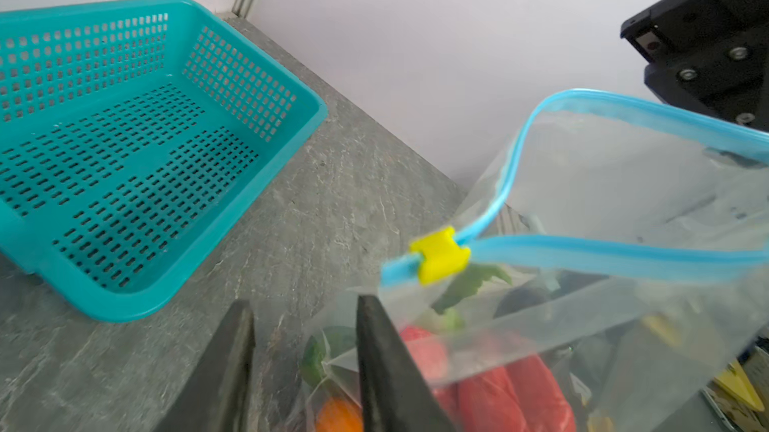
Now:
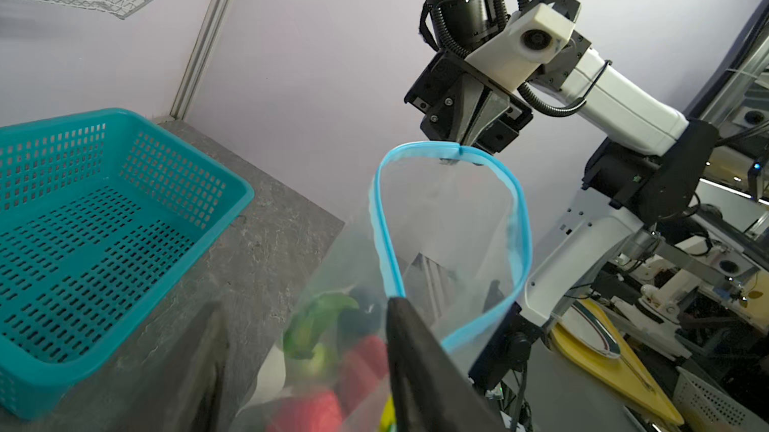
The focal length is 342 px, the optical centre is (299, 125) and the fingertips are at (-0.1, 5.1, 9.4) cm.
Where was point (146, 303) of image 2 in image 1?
[221, 224]
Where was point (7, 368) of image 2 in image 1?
[67, 294]
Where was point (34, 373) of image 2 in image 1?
[96, 306]
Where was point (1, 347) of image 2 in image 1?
[58, 265]
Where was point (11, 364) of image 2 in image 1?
[70, 288]
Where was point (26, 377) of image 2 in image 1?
[87, 310]
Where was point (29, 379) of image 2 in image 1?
[91, 312]
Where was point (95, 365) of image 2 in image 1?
[163, 301]
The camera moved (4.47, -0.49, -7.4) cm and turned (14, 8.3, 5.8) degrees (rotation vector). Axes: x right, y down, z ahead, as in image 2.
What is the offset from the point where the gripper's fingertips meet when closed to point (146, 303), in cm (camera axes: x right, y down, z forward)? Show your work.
Same point in image 1: (221, 224)
Lens distortion: small, but non-square pixels can throw off triangulation
Depth by eye ≈ 28.1 cm
Right of the camera ≈ -12.7 cm
Down from the camera ≈ 13.8 cm
From the fingertips = (right, down, depth) - fingertips = (-12.7, 13.8, 28.1) - (-0.1, 5.1, 9.4) = (-12.6, 8.7, 18.7) cm
If I closed now, would that point be between the fingertips? no
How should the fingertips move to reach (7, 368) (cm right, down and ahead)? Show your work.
Same point in image 1: (67, 294)
Lens distortion: small
Without the rotation = (67, 294) rotated by (-14, -8.3, -5.8) degrees = (-43, 486)
Parallax in y = 486 - 368 = 118 px
Pixels from centre = 486 - 125 = 361 px
Depth = (focal length × move down - pixels from centre × move ahead) / parallax = (342 × (-0.49) - 361 × (-7.4)) / 118 = (-167.58 - (-2671.4)) / 118 = 2503.82 / 118 = 21.2 cm
Right of the camera ≈ -18.2 cm
Down from the camera ≈ 14.2 cm
From the fingertips = (right, down, depth) - fingertips = (-18.2, 14.2, 21.2) - (-0.1, 5.1, 9.4) = (-18.1, 9.1, 11.8) cm
If I closed now, would that point be between the fingertips? no
